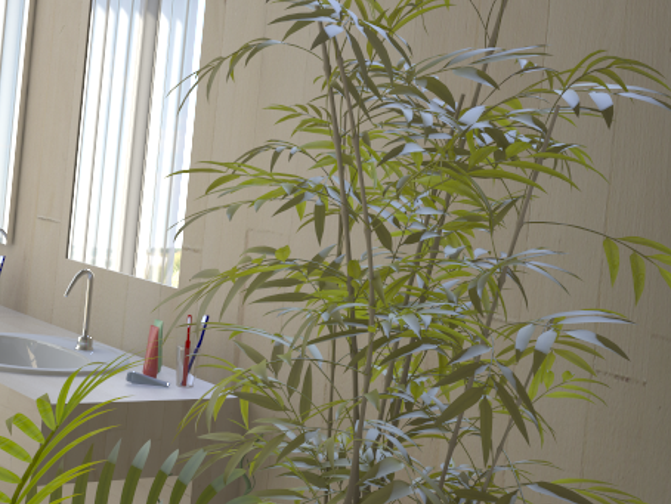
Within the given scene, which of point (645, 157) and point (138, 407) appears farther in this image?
point (138, 407)

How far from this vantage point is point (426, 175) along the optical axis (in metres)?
1.80

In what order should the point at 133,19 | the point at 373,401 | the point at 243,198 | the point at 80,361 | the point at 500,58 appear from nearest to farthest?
the point at 500,58 → the point at 373,401 → the point at 243,198 → the point at 80,361 → the point at 133,19

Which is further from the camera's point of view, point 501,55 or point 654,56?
point 654,56

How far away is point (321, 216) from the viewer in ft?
6.24

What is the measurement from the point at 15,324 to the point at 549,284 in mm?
2002

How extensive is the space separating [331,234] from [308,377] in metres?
0.86

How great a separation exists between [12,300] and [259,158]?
1.41m

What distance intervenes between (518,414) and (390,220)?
342 millimetres

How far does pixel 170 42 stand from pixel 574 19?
1.43m

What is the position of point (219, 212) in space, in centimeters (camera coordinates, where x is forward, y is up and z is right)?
(325, 10, -29)

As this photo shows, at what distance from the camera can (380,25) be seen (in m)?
1.61

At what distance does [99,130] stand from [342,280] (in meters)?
2.07

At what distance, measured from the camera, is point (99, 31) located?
12.5 feet

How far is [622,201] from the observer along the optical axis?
7.44ft

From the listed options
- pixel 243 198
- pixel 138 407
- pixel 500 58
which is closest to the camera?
pixel 500 58

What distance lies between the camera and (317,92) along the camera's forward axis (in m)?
2.95

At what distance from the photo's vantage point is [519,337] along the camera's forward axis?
1.65 m

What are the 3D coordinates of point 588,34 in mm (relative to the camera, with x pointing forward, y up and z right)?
(2334, 387, 450)

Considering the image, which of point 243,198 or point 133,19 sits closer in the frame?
point 243,198

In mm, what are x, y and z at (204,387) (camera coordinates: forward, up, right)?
(3183, -327, -318)

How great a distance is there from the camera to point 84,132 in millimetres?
3846

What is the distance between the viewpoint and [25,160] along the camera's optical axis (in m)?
4.15
